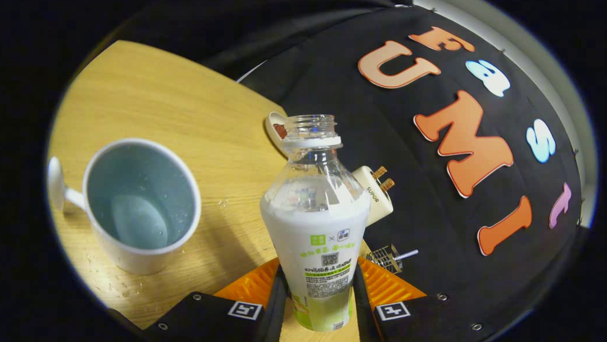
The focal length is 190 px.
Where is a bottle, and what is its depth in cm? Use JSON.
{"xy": [315, 201], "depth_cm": 8.0}
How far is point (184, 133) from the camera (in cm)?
24.4
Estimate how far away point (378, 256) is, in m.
0.428
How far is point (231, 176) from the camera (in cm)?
28.6
